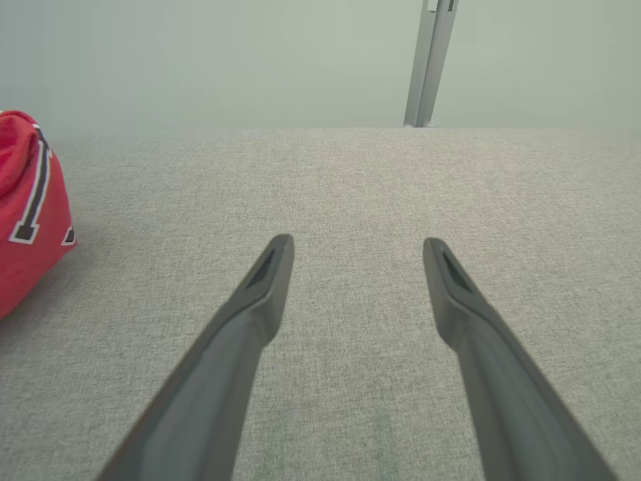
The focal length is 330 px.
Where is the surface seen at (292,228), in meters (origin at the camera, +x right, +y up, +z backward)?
(-0.020, 0.009, -0.242)

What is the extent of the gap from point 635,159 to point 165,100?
66.2cm

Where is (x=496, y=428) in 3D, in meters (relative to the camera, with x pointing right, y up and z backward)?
(0.034, -0.036, -0.060)

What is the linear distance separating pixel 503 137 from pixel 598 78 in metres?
0.55

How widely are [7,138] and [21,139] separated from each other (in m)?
0.01

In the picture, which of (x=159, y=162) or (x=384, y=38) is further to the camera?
(x=384, y=38)

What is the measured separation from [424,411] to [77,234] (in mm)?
248

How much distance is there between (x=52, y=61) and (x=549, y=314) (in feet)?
2.17

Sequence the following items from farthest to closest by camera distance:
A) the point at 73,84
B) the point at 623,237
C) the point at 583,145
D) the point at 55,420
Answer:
the point at 73,84 > the point at 583,145 > the point at 623,237 > the point at 55,420

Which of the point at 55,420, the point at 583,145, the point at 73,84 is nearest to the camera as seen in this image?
the point at 55,420

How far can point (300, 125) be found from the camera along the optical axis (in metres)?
0.62

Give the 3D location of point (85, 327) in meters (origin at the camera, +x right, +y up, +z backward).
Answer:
(-0.128, -0.047, -0.185)

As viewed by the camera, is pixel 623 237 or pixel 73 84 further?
pixel 73 84

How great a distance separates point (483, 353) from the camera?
2.79 inches

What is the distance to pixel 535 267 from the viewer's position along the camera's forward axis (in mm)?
218

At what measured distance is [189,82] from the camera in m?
0.53

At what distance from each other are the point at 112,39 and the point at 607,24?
2.908 ft

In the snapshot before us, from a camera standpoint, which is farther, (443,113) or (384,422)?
(443,113)

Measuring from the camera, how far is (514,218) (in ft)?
0.84

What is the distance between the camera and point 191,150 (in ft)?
1.03

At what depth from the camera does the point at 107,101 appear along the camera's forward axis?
51.6 cm

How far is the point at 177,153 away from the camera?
0.31 m

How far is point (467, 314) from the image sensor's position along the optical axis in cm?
7.9
